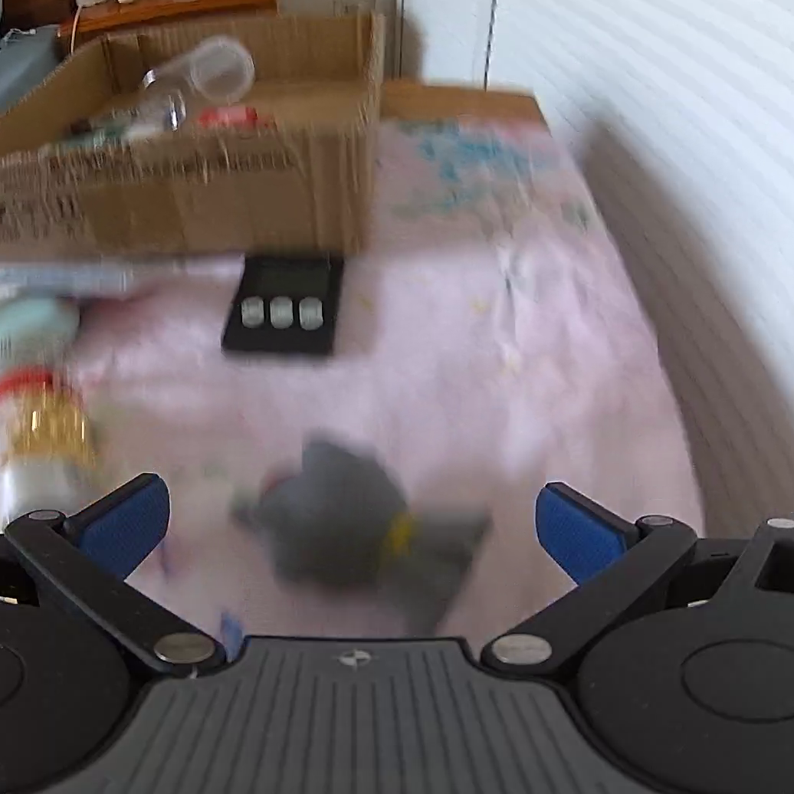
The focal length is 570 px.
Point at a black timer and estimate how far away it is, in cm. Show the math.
Position in the image: (287, 304)
Edges: (233, 301), (338, 306)
Size in the image = sqrt((338 - 233)^2 + (306 - 301)^2) = 105 px
Physical size ≈ 5.2 cm
Depth = focal length * physical size / size in the image = 570 * 5.2 / 105 = 28.2 cm
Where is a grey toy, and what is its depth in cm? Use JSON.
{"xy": [337, 526], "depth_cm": 16.5}
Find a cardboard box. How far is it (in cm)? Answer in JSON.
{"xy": [290, 183], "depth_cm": 26.8}
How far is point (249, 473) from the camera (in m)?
0.22
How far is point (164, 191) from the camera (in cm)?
27.2
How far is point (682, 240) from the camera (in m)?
0.41
